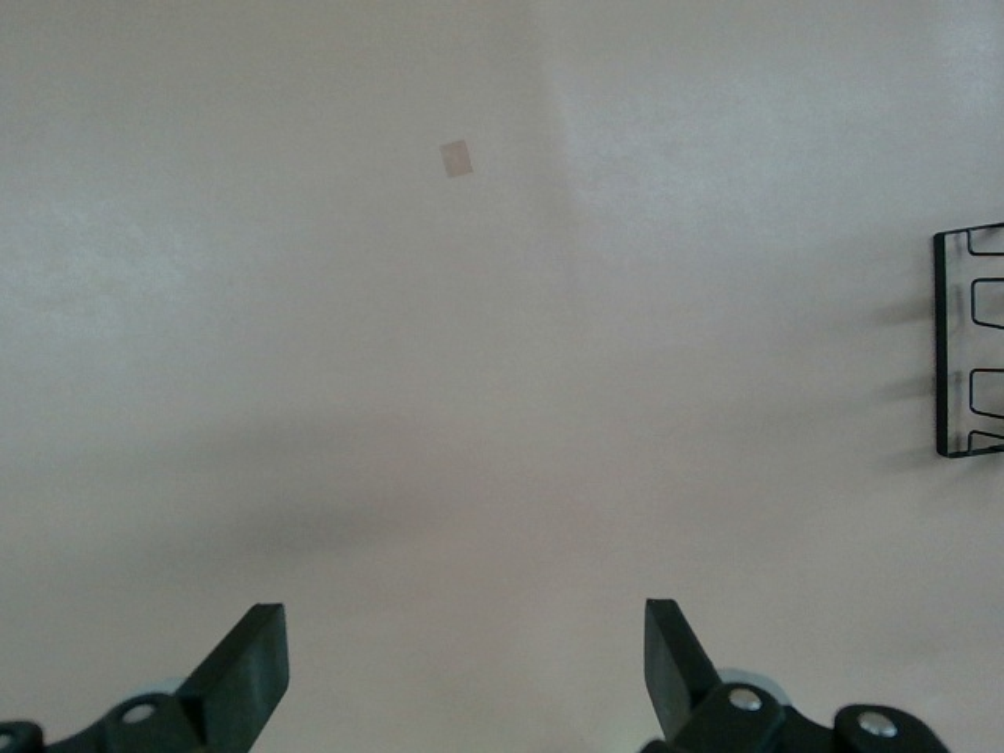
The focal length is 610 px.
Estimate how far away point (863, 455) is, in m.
0.62
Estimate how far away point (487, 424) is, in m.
0.59
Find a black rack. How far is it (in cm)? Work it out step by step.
Location: (967, 250)
Opposite edges: (968, 228), (968, 455)
Size in pixels = 455 - 228 = 227 px
True size ≈ 22.9 cm
Depth = focal length × true size / size in pixels = 610 × 22.9 / 227 = 61.5 cm
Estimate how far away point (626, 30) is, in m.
0.54
